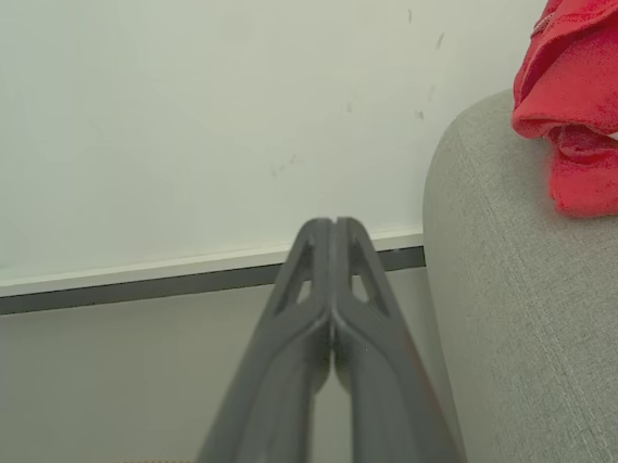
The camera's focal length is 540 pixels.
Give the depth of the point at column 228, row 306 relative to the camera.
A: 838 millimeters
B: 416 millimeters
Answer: A
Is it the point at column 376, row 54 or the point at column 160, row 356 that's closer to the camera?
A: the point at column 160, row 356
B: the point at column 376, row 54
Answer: B
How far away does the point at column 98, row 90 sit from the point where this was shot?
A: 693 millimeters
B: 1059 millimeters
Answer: A
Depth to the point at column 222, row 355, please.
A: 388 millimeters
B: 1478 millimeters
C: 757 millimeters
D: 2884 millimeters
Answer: C
